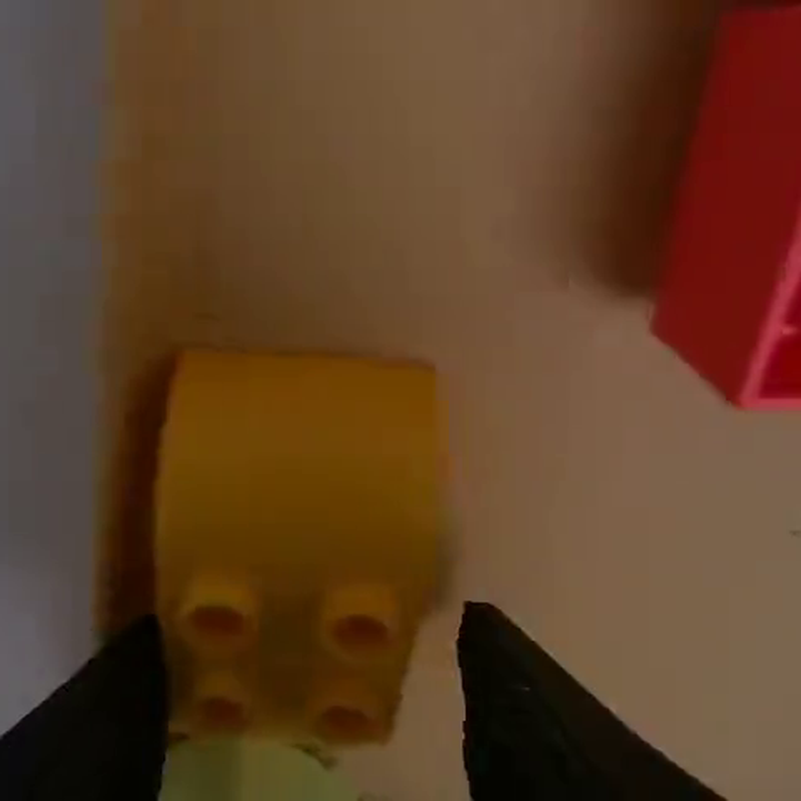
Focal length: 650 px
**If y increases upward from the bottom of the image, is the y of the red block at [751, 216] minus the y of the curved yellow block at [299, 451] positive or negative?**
Positive

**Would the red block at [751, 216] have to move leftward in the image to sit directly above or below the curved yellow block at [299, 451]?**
Yes

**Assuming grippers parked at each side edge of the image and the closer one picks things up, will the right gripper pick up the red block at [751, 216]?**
Yes

